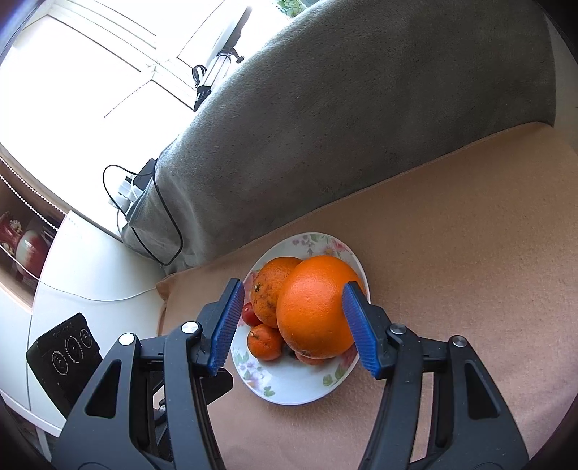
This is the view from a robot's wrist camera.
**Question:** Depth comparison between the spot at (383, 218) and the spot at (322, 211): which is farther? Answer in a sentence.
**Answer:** I'd go with the spot at (322, 211).

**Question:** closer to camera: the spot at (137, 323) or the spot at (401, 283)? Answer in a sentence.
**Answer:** The spot at (401, 283) is closer.

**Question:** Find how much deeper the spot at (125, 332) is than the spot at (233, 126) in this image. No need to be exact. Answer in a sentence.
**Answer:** The spot at (125, 332) sits 9 in further back.

